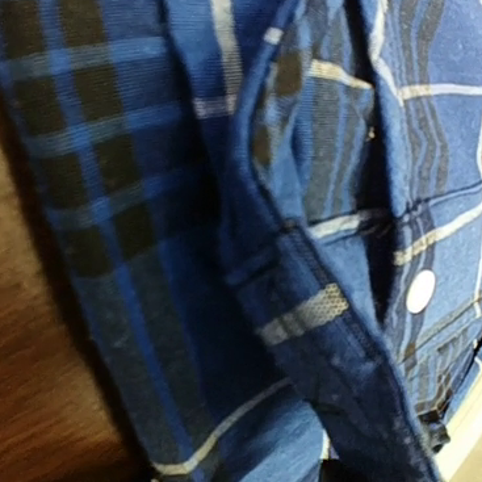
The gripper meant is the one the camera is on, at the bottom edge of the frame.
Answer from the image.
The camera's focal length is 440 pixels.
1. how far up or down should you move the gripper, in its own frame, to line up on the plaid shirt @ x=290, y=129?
75 millimetres up.
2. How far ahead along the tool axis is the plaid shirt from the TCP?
13 millimetres.
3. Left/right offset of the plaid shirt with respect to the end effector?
7 millimetres right.
